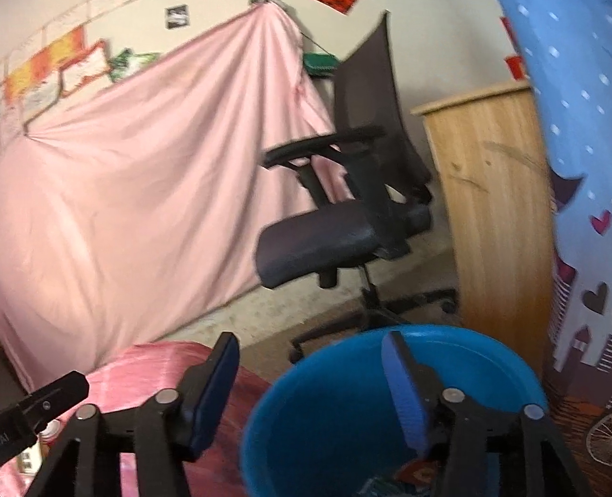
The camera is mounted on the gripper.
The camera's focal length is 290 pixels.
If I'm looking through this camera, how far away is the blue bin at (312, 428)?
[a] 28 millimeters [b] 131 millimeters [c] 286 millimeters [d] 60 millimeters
[c]
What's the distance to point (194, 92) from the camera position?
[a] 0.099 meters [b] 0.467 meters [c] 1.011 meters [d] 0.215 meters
[c]
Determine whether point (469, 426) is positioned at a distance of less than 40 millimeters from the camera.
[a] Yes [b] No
[b]
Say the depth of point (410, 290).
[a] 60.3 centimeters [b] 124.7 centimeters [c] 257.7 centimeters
[b]
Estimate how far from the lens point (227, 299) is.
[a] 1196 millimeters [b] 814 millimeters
[a]
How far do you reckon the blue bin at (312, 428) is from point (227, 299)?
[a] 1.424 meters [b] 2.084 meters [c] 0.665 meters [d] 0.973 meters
[d]
